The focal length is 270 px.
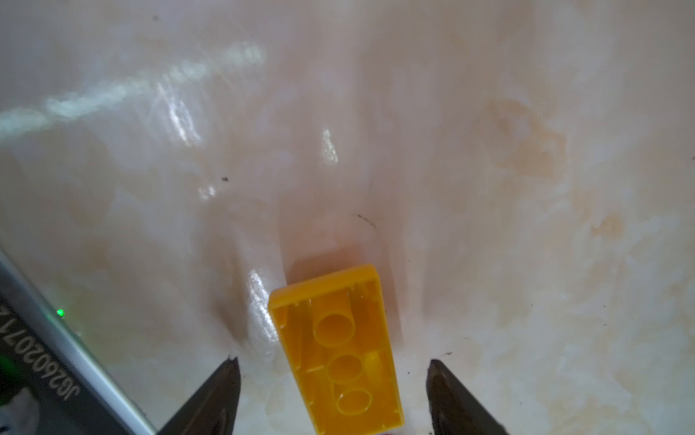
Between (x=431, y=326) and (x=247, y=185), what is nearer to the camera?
(x=247, y=185)

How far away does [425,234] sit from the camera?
0.101 meters

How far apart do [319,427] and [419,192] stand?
3.31 inches

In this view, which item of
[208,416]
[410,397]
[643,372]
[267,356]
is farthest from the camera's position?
[643,372]

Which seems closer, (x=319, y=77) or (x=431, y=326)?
(x=319, y=77)

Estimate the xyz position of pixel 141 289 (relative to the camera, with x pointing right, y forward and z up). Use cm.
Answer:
(-7.0, 8.8, -2.3)

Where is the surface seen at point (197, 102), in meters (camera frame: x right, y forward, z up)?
(-0.041, 0.072, 0.029)

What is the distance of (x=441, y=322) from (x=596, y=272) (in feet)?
0.230

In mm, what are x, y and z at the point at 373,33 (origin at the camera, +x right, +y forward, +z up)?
(7, 74, 47)

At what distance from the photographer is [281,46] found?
0.234ft

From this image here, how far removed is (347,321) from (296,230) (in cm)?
3.2

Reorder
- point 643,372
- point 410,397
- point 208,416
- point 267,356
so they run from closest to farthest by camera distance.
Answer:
point 208,416 < point 267,356 < point 410,397 < point 643,372

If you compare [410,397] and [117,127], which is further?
[410,397]

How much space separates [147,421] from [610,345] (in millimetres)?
221

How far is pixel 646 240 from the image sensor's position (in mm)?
121

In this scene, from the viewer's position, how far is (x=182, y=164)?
0.077 m

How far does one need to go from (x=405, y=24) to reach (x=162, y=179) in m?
0.081

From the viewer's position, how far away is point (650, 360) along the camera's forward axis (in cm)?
15.4

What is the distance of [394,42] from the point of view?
0.250 feet

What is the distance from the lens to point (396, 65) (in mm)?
78

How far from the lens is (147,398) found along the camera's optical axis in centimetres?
10.6

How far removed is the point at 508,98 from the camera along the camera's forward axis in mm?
88

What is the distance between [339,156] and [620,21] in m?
0.092
